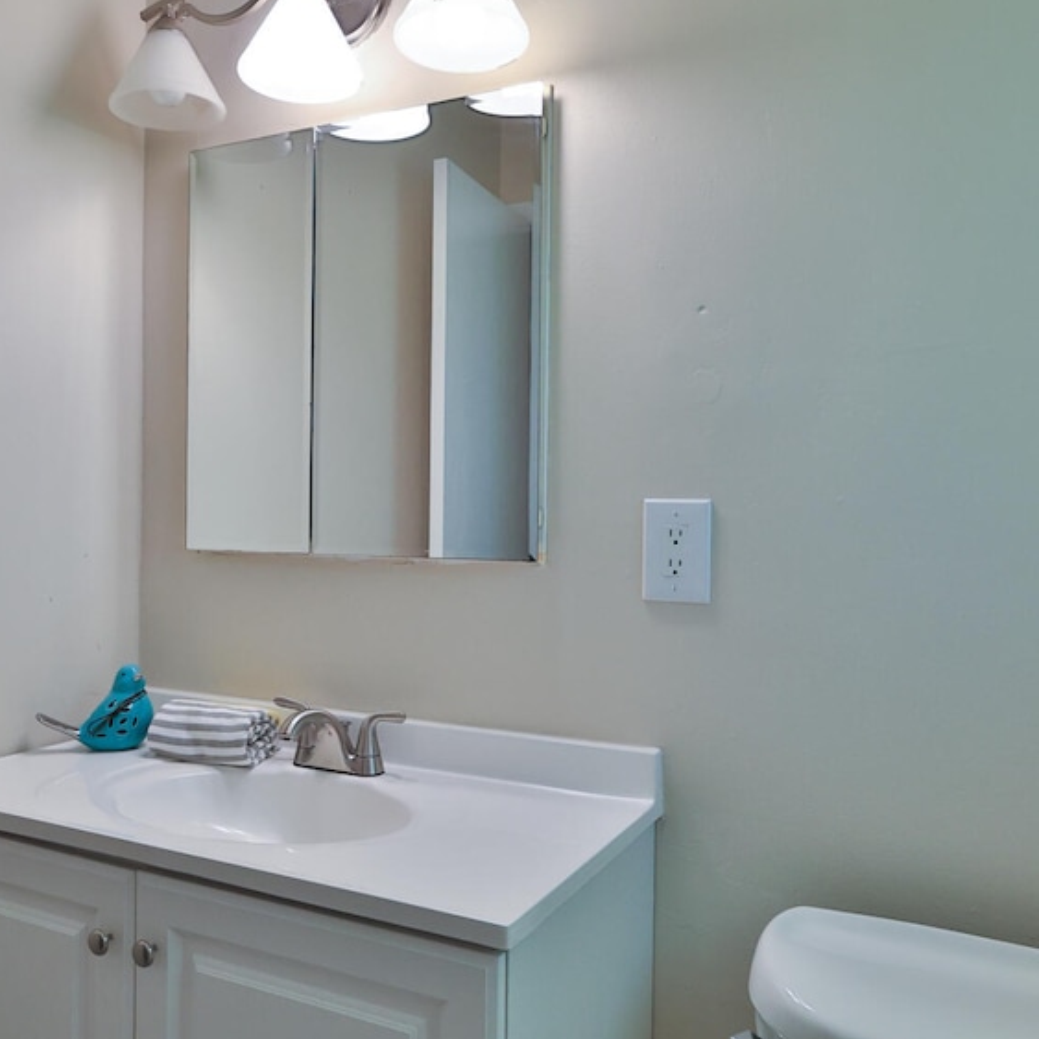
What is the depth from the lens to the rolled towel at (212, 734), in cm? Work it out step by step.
Edge pixels: (148, 726), (281, 744)
Real size parallel to the image plane ≈ 18.9 cm
Size in the image = √((281 - 148)² + (744 - 726)²) = 134 px
Focal length ≈ 1050 px
Depth = focal length · real size / size in the image = 1050 · 18.9 / 134 = 148.1 cm
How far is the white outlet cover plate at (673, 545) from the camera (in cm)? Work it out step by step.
Edge pixels: (678, 498), (676, 605)
Real size parallel to the image plane ≈ 13.0 cm
Size in the image = √((678 - 676)² + (605 - 498)²) = 107 px
Depth = focal length · real size / size in the image = 1050 · 13.0 / 107 = 127.6 cm
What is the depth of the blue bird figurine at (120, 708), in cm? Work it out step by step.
Edge pixels: (139, 669), (84, 748)
Real size parallel to the image plane ≈ 14.2 cm
Size in the image = √((139 - 84)² + (748 - 669)²) = 96 px
Depth = focal length · real size / size in the image = 1050 · 14.2 / 96 = 155.3 cm
